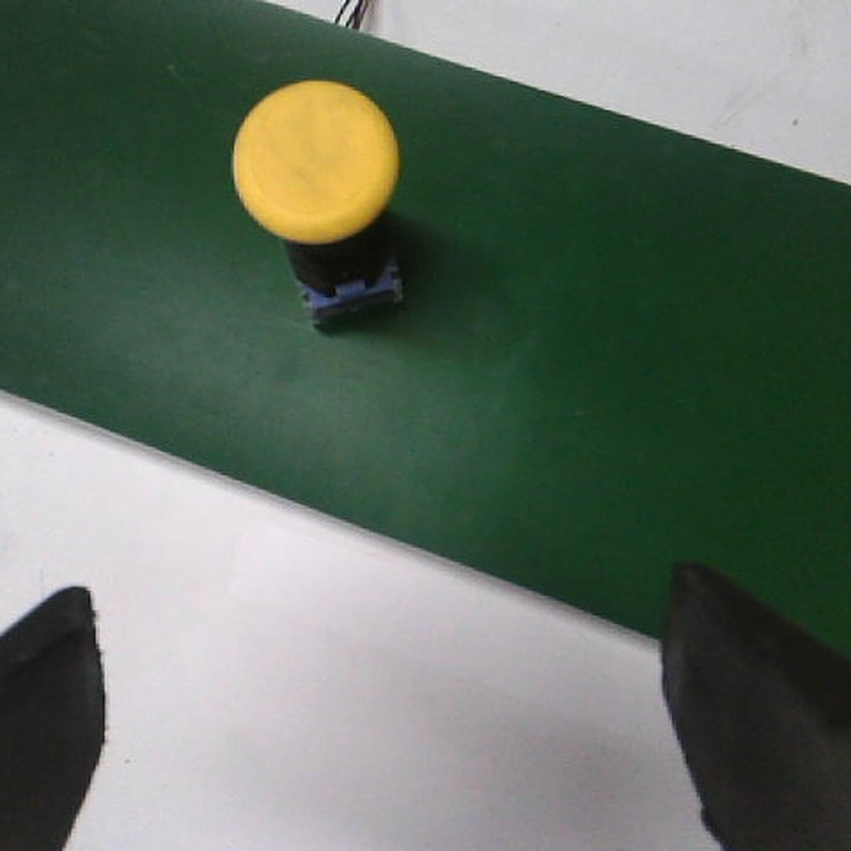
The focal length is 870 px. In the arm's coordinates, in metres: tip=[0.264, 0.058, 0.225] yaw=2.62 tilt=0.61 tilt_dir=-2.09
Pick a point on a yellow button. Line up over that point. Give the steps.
Yellow button: pixel (321, 187)
Spot straight below the gripper: (395, 634)
Gap right in the image ~ -0.014 m
Gap up in the image ~ 0.094 m
Image right, in the arm's axes = (cos(yaw), sin(yaw)) = (cos(2.62), sin(2.62)) = (-0.867, 0.498)
Image up, in the arm's axes = (-sin(yaw), cos(yaw)) = (-0.498, -0.867)
Move = gap right * image right + gap up * image up = -0.014 * (-0.867, 0.498) + 0.094 * (-0.498, -0.867) = (-0.035, -0.088) m
Target = tip + move = (0.264, 0.058) + (-0.035, -0.088) = (0.229, -0.030) m
Length of the move = sqrt((-0.035)**2 + (-0.088)**2) = 0.095 m
Lined up to begin with (within 0.02 m)? 0.095 >= 0.02, so no
